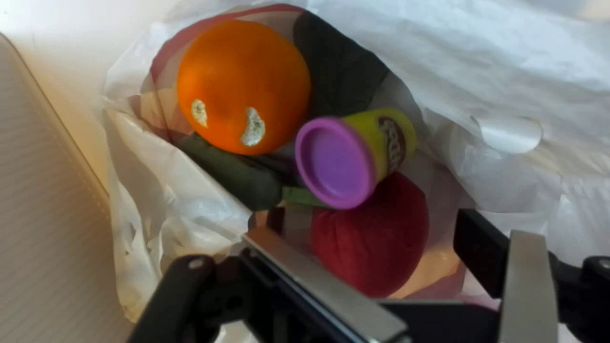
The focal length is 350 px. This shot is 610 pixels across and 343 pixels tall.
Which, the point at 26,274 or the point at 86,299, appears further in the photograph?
the point at 86,299

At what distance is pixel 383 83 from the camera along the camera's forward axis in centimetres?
20.4

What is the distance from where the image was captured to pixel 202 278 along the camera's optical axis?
0.321ft

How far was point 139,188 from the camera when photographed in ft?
0.75

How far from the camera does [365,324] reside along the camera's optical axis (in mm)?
74

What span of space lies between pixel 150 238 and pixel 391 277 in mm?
151

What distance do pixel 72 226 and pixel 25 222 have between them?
31 millimetres

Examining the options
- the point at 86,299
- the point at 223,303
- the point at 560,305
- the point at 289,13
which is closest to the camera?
the point at 560,305

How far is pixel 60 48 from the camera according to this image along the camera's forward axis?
24.4 centimetres

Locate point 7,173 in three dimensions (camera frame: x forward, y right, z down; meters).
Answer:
(0.216, -0.184, 0.000)

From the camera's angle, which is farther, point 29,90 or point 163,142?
point 29,90

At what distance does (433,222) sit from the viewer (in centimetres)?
23.0

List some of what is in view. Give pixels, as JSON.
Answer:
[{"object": "purple lid", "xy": [336, 162]}, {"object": "orange fruit", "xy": [243, 85]}]

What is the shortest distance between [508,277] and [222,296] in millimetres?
84

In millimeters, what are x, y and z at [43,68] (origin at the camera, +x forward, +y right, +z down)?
(251, -188, -75)

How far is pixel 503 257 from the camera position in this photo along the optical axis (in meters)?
0.13

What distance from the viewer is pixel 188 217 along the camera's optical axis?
0.22 meters

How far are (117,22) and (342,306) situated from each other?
0.795 ft
